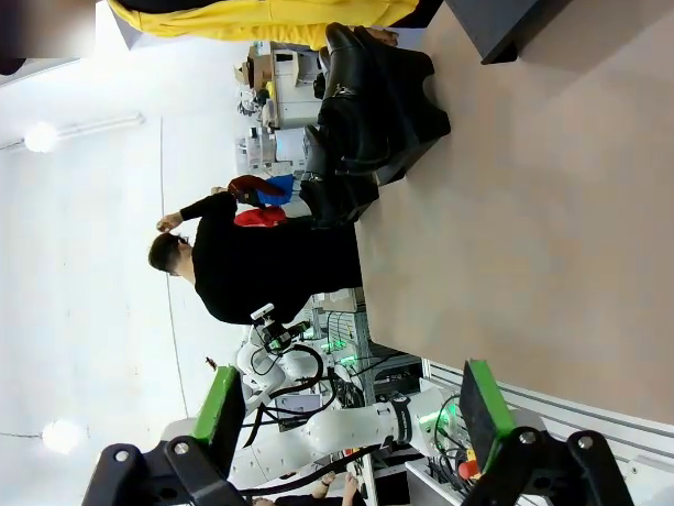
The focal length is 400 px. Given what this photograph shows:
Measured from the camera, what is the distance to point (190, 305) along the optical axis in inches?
190.82

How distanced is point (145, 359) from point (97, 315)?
86.0 centimetres

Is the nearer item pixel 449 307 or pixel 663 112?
pixel 663 112

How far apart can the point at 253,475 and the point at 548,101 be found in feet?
3.32

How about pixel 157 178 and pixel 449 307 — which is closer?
pixel 449 307

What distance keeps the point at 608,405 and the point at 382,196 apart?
74.7 centimetres

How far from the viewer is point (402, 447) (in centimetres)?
115.3

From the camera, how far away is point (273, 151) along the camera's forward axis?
5008mm

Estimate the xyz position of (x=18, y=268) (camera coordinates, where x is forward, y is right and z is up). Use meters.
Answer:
(4.140, -4.298, -0.181)

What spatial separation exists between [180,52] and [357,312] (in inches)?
154.22

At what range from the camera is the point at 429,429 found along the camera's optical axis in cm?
98.5

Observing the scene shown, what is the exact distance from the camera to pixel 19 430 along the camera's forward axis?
382.6 centimetres

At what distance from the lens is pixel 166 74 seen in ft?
14.19

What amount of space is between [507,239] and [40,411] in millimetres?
5891

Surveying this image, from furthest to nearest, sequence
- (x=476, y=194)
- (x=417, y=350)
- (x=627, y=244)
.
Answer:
(x=417, y=350), (x=476, y=194), (x=627, y=244)

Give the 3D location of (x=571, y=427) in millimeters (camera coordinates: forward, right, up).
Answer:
(537, 390, -287)

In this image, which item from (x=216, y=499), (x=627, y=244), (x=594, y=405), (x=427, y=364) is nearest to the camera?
(x=216, y=499)

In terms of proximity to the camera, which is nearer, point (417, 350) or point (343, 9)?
point (343, 9)

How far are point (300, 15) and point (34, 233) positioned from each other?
17.533 ft

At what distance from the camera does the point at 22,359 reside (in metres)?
4.01

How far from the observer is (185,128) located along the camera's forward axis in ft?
16.59

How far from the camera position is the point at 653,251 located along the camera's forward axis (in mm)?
269

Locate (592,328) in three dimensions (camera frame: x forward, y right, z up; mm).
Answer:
(353, 268, -77)
